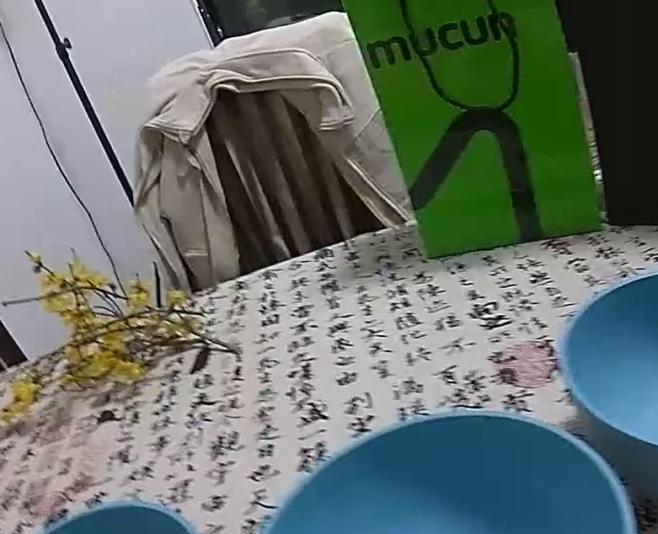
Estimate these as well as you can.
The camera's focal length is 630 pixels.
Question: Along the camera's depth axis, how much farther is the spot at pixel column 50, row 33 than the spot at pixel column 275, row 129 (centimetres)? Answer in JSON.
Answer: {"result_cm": 29.8}

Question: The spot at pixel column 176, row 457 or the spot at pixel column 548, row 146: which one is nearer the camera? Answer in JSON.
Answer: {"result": "spot at pixel column 176, row 457"}

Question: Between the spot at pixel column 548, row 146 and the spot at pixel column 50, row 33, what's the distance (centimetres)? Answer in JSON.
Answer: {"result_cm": 153.3}

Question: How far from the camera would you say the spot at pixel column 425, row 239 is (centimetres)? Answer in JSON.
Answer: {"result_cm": 59.5}

